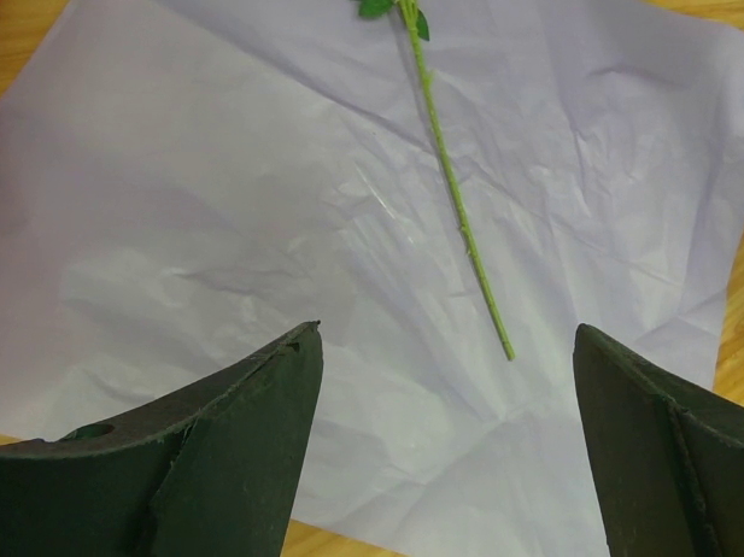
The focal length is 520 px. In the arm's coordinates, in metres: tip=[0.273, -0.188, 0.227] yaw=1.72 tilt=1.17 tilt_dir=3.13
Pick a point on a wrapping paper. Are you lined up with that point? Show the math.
Wrapping paper: pixel (191, 198)
Where the gripper would land, going straight down: (328, 372)
Error right in the picture ≈ -0.095 m
Error up in the picture ≈ 0.105 m
Picture right, in the arm's axes = (cos(yaw), sin(yaw)) = (cos(1.72), sin(1.72)) = (-0.149, 0.989)
Picture up, in the arm's axes = (-sin(yaw), cos(yaw)) = (-0.989, -0.149)
Move = error right · picture right + error up · picture up = -0.095 · (-0.149, 0.989) + 0.105 · (-0.989, -0.149) = (-0.090, -0.110) m
New position = tip + move = (0.273, -0.188) + (-0.090, -0.110) = (0.183, -0.298) m
Distance to move = √((-0.090)² + (-0.110)²) = 0.142 m
Lined up (within 0.02 m)? 0.142 ≥ 0.02, so no
